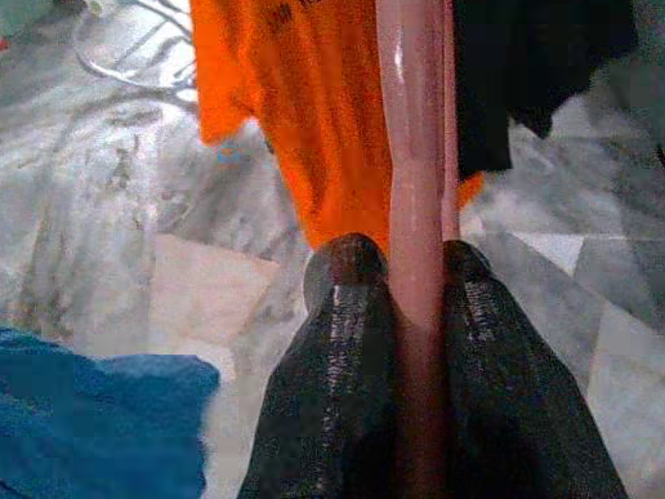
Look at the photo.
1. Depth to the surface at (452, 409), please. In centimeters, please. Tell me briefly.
The surface at (452, 409) is at a depth of 6.4cm.
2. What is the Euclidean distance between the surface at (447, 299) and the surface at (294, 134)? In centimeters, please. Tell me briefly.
The direct distance between the surface at (447, 299) and the surface at (294, 134) works out to 56.6cm.
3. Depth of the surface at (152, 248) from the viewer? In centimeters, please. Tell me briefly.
The surface at (152, 248) appears at a camera distance of 113.9cm.
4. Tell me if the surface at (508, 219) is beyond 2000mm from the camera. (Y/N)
N
